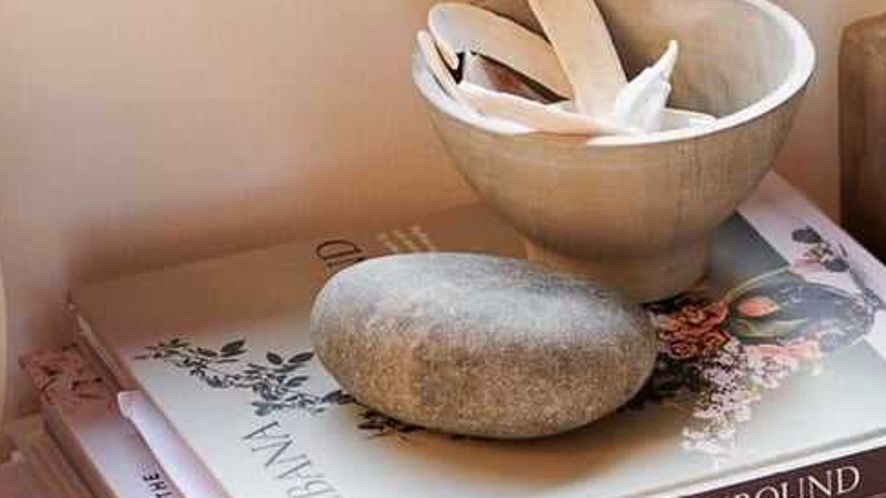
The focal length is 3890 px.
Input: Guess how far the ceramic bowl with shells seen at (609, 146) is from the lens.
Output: about 1.29 m
